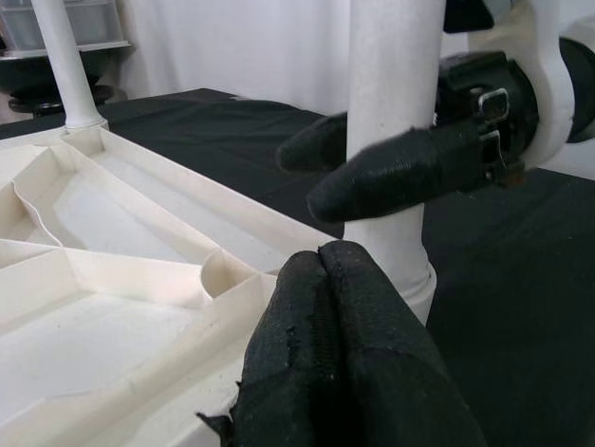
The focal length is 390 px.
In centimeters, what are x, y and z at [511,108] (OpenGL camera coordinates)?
(8.5, 4.6, -15.3)

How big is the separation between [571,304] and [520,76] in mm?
174

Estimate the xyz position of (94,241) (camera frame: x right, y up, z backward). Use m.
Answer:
(-0.164, -0.015, -0.311)

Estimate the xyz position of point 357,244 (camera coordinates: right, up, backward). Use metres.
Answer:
(0.015, -0.005, -0.097)

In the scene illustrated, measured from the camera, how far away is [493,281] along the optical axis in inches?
10.77

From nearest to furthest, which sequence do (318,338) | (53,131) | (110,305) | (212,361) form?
(318,338) → (212,361) → (110,305) → (53,131)

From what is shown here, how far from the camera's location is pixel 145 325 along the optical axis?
23.3 cm

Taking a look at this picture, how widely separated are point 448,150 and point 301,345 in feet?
0.35

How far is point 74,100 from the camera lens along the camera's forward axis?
51.3 centimetres

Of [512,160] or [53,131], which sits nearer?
[512,160]

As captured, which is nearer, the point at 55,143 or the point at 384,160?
the point at 384,160

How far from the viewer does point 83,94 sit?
522 millimetres

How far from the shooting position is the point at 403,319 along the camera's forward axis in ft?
0.21

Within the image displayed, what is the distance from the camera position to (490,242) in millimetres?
319

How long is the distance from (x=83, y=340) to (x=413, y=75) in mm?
226

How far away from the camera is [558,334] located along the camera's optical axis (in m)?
0.23

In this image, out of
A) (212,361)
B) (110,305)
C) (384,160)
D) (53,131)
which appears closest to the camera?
(384,160)

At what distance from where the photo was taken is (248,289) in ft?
0.68

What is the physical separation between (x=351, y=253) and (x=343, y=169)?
64 mm

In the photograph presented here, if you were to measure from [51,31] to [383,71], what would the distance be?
517mm

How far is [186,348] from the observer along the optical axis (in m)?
0.19

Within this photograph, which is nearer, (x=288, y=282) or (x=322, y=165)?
(x=288, y=282)

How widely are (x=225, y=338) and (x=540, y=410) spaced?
0.531 ft
